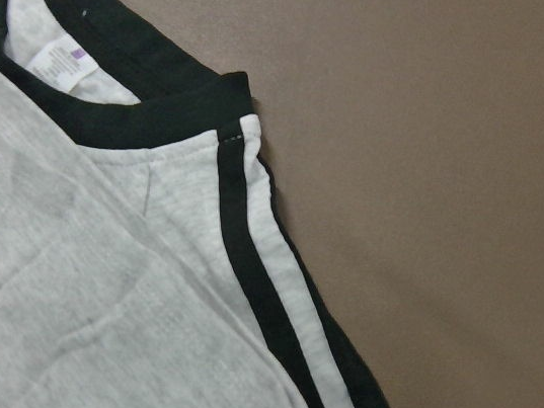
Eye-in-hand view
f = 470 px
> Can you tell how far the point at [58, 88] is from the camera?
The camera is 21.3 cm from the point at [58, 88].
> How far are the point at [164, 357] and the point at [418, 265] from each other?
Somewhere around 10.0 cm.
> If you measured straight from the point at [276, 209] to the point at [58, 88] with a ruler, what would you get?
~11.7 cm
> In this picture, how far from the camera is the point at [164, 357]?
Close to 17.5 cm.
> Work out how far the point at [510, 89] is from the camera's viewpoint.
Estimated at 18.1 cm.
